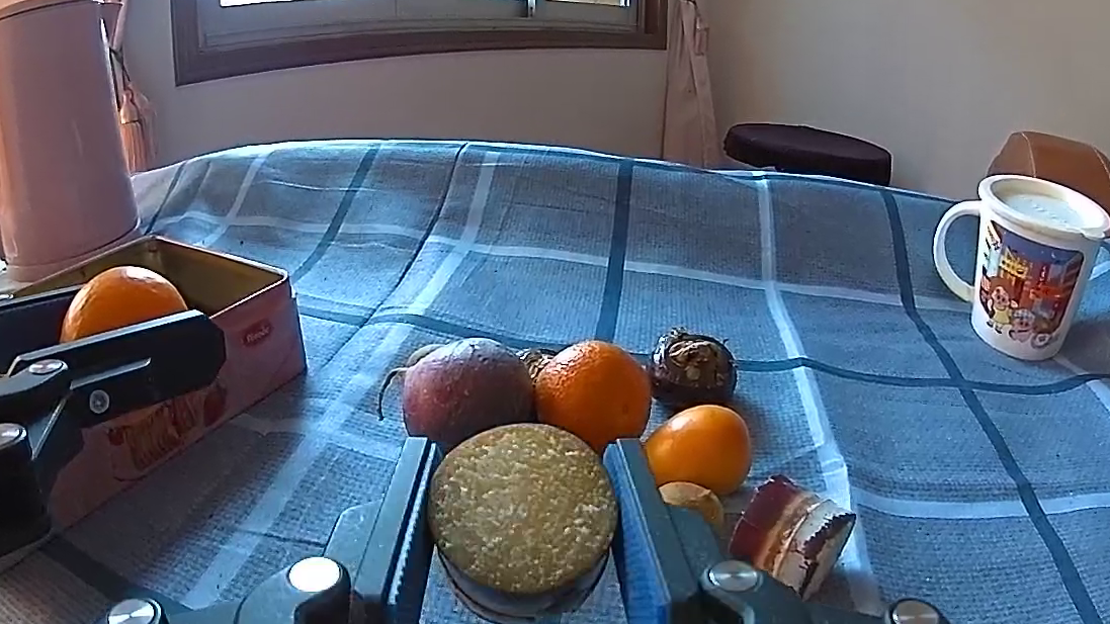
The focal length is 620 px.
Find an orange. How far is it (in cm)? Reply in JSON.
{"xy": [591, 385], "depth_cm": 22.6}
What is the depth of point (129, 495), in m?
0.206
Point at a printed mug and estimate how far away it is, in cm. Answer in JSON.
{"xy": [1041, 235], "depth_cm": 26.3}
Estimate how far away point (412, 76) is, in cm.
150.8
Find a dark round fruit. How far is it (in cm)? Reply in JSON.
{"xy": [692, 367], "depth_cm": 26.5}
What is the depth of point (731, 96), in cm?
244.9
